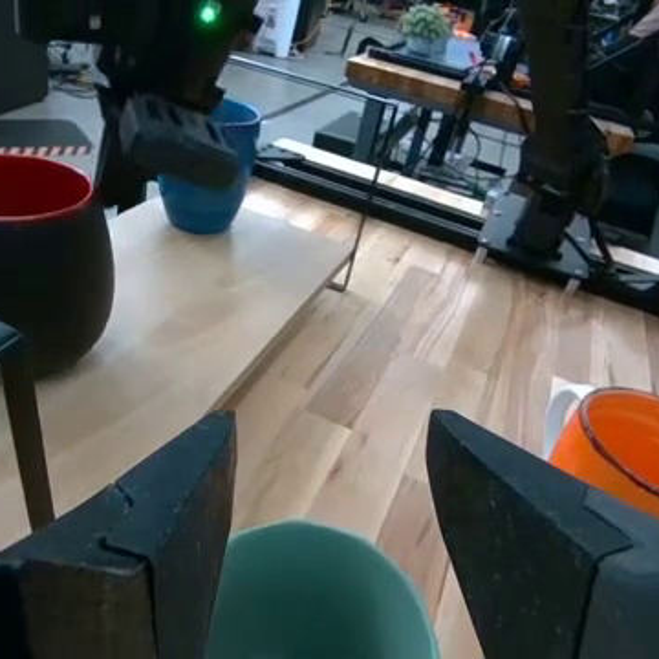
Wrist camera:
Prompt: Measured horizontally, which side edge of the photo is a longer distance from the orange mug located at (634, 445): left or right?
Response: Left

Prompt: If pixels are streamed from the bottom row upward, does the dark mug located at (11, 238) arrive after the orange mug located at (634, 445)?
Response: Yes

Prompt: If this picture were rotated 180 degrees, would the dark mug located at (11, 238) end up to the left or right of the teal green ceramic mug located at (315, 597)?
Response: Right

